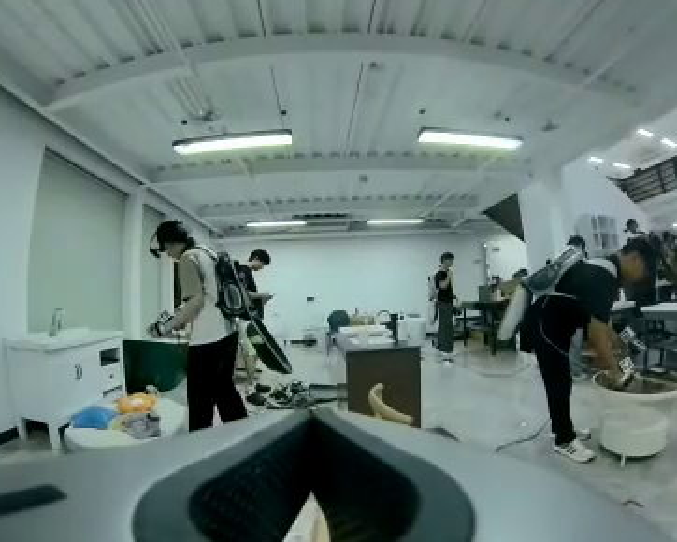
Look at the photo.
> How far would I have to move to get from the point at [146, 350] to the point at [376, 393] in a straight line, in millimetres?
Approximately 2654 millimetres.
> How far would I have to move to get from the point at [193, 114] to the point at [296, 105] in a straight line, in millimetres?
Approximately 1016 millimetres.
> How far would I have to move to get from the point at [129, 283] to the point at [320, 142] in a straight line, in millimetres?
Approximately 3016 millimetres.
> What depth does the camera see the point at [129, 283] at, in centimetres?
About 312.8 centimetres.
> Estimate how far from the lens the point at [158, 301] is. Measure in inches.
Depth: 157.8 inches.
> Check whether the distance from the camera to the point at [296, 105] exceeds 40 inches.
yes
